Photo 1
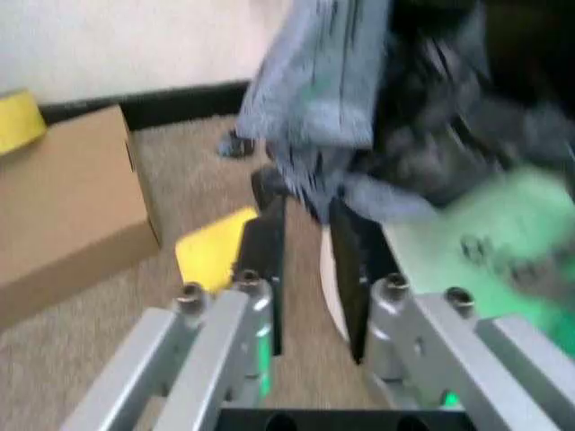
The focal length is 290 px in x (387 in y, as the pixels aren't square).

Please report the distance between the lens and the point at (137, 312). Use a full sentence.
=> Looking through the camera, the point at (137, 312) is about 349 millimetres away.
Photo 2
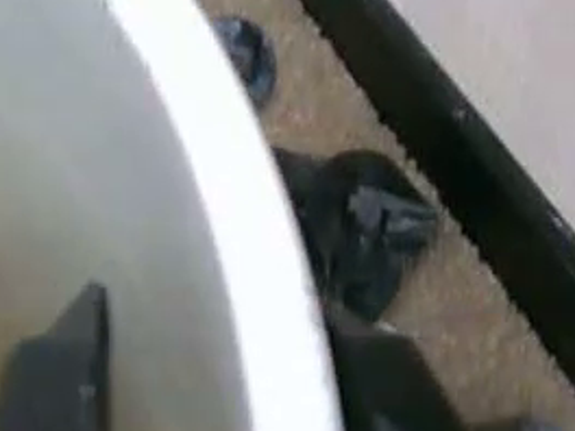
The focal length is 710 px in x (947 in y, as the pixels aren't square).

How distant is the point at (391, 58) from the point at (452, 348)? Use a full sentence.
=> The estimated distance from the point at (391, 58) to the point at (452, 348) is 119 millimetres.
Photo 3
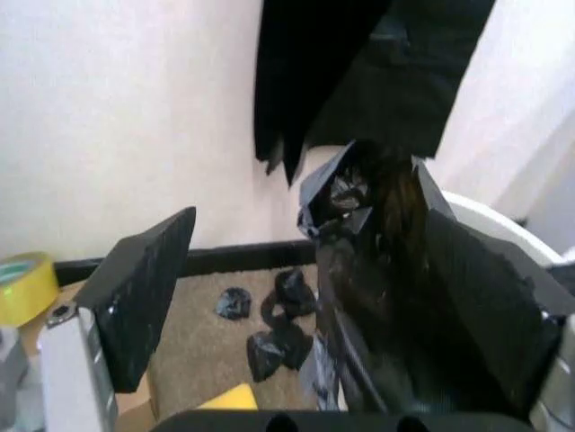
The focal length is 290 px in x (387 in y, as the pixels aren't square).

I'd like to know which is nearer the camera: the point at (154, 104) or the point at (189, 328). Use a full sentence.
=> For the point at (154, 104) versus the point at (189, 328), closer to the camera is the point at (154, 104).
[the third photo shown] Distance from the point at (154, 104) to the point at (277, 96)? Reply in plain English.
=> Straight-line distance, the point at (277, 96) to the point at (154, 104): 168 millimetres.
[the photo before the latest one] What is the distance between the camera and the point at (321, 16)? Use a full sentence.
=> The camera sees the point at (321, 16) at a depth of 448 millimetres.
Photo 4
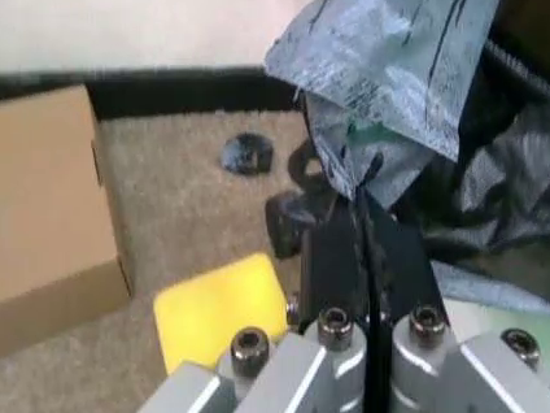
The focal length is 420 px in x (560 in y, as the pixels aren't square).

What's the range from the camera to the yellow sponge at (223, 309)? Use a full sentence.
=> From the viewpoint of this photo, the yellow sponge at (223, 309) is 386 millimetres away.
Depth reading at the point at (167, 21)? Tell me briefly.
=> The camera depth at the point at (167, 21) is 473 millimetres.
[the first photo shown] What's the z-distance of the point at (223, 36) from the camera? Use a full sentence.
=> The point at (223, 36) lies at roughly 444 millimetres from the camera.
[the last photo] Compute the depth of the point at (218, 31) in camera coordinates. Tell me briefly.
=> The point at (218, 31) sits 487 millimetres from the camera.
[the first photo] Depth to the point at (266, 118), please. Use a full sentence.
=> From where the picture was taken, the point at (266, 118) is about 136 millimetres away.
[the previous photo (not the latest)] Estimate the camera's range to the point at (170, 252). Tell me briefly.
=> The point at (170, 252) is at a depth of 101 millimetres.
